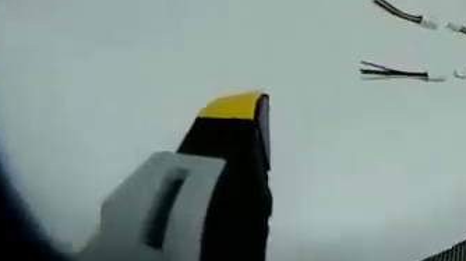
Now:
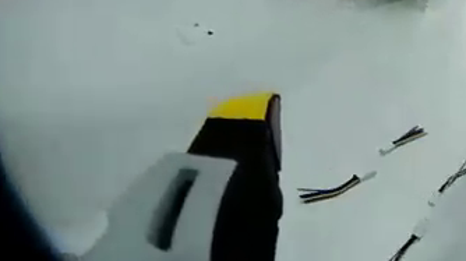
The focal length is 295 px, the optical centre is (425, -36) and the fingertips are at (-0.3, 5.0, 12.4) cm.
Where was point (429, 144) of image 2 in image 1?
out of view
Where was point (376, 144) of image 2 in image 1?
[449, 18]
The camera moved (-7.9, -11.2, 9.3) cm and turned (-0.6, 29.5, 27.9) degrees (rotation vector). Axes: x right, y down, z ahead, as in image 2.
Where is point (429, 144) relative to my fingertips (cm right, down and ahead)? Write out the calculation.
Same point in image 1: out of view, so can't triangulate
Estimated depth ≈ 32.4 cm
Right of the camera ≈ 0.4 cm
Down from the camera ≈ 22.8 cm
Offset = (right, down, depth) − fingertips = (0.4, 22.8, 32.4) − (-0.3, 5.0, 12.4) = (0.7, 17.8, 20.0) cm
Between the fingers? no
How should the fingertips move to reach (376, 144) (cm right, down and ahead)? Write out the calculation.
Same point in image 1: (449, 18)
Lens distortion: too large to triangulate
Estimated depth ≈ 30.0 cm
Right of the camera ≈ -5.9 cm
Down from the camera ≈ 21.4 cm
Offset = (right, down, depth) − fingertips = (-5.9, 21.4, 30.0) − (-0.3, 5.0, 12.4) = (-5.6, 16.4, 17.6) cm
Between the fingers? no
